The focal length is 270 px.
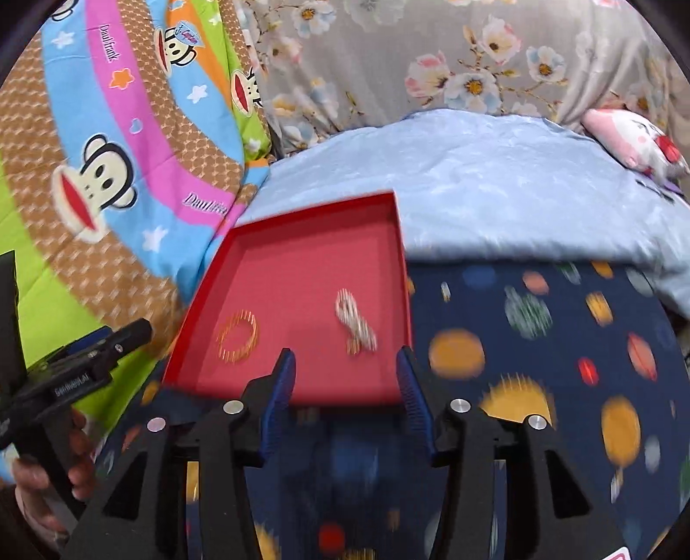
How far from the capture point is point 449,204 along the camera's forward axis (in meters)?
0.370

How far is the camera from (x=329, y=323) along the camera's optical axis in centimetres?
26.9

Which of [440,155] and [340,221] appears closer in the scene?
[340,221]

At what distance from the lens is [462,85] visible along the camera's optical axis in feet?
2.361

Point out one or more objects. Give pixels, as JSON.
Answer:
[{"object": "gold bangle", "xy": [238, 337]}, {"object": "shallow red tray", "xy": [395, 240]}, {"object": "pink plush toy", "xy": [636, 140]}, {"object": "looped pearl bracelet", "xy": [355, 321]}]

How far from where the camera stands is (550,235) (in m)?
0.261

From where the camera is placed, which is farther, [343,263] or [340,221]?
[340,221]

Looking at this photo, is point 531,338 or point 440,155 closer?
point 531,338

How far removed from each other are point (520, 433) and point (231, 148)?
0.773m

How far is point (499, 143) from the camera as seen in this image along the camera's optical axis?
1.995ft

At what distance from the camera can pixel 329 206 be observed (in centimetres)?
33.6

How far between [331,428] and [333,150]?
841 millimetres

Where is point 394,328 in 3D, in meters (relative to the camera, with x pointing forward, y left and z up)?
(0.244, -0.046, -0.045)

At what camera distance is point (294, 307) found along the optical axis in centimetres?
29.7

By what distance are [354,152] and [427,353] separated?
705mm

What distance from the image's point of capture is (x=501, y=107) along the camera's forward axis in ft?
2.392

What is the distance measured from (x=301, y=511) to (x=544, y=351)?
0.243 m

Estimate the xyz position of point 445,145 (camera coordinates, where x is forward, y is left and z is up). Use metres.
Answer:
(0.650, -0.279, 0.381)
